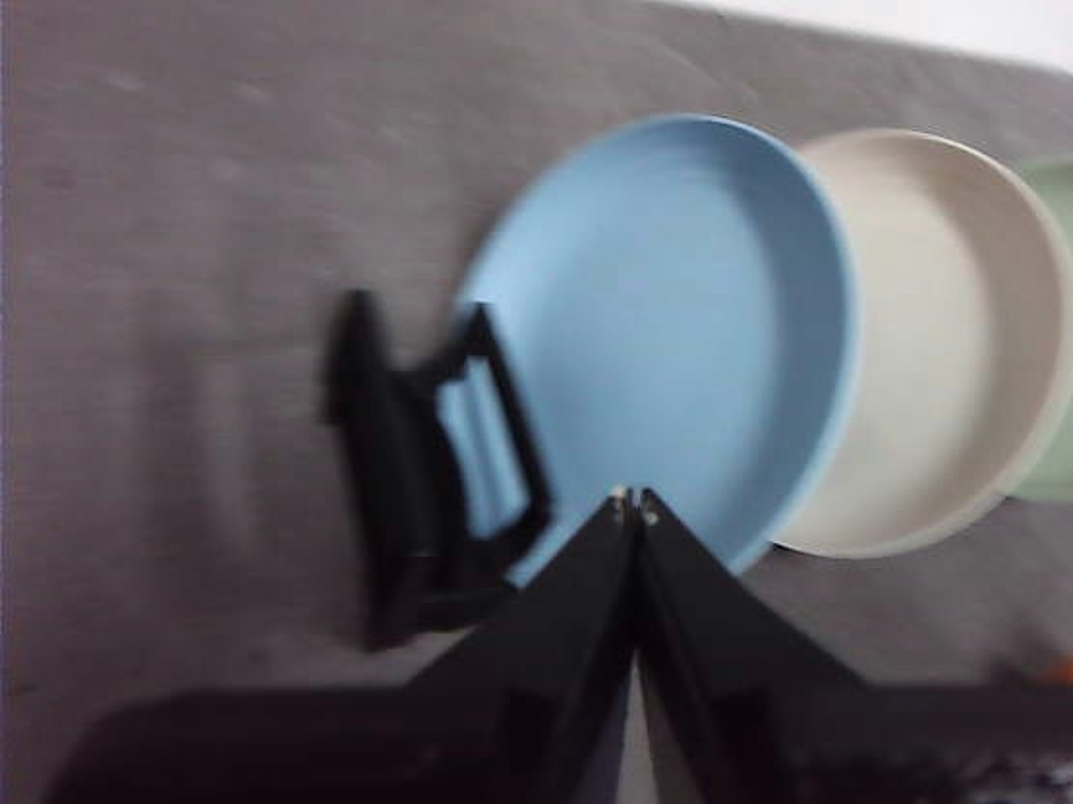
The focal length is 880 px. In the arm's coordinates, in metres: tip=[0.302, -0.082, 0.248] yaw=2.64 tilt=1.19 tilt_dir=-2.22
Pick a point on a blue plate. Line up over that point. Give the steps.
Blue plate: pixel (667, 331)
Where the gripper would land: below the picture
Gap right in the picture: about 0.061 m
Gap up in the picture: about 0.192 m
Picture right, in the arm's axes = (cos(yaw), sin(yaw)) = (cos(2.64), sin(2.64)) = (-0.877, 0.481)
Picture up, in the arm's axes = (-sin(yaw), cos(yaw)) = (-0.481, -0.877)
Move = gap right * picture right + gap up * picture up = 0.061 * (-0.877, 0.481) + 0.192 * (-0.481, -0.877) = (-0.146, -0.139) m
Target = tip + move = (0.302, -0.082) + (-0.146, -0.139) = (0.156, -0.221) m
Distance to move = sqrt((-0.146)^2 + (-0.139)^2) = 0.202 m
Lined up before moving (within 0.02 m)? 0.202 >= 0.02, so no
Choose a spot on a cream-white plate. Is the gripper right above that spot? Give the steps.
Cream-white plate: pixel (952, 341)
Where the gripper would land: below the picture
Gap right in the picture: about 0.192 m
Gap up in the picture: about 0.211 m
Picture right, in the arm's axes = (cos(yaw), sin(yaw)) = (cos(2.64), sin(2.64)) = (-0.877, 0.481)
Picture up, in the arm's axes = (-sin(yaw), cos(yaw)) = (-0.481, -0.877)
Move = gap right * picture right + gap up * picture up = 0.192 * (-0.877, 0.481) + 0.211 * (-0.481, -0.877) = (-0.270, -0.093) m
Target = tip + move = (0.302, -0.082) + (-0.270, -0.093) = (0.032, -0.175) m
Distance to move = sqrt((-0.270)^2 + (-0.093)^2) = 0.286 m
Lined up (within 0.02 m)? 0.286 >= 0.02, so no
